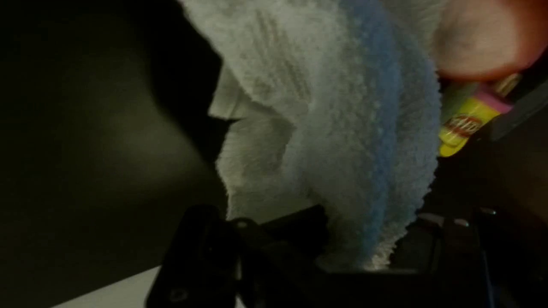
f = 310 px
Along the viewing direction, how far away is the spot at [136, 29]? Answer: 148mm
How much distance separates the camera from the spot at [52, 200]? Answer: 194mm
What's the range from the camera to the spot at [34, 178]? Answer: 179mm
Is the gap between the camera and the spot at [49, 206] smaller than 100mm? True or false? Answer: false
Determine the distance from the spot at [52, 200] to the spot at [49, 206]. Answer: 6mm
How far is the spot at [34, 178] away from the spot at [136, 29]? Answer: 107mm
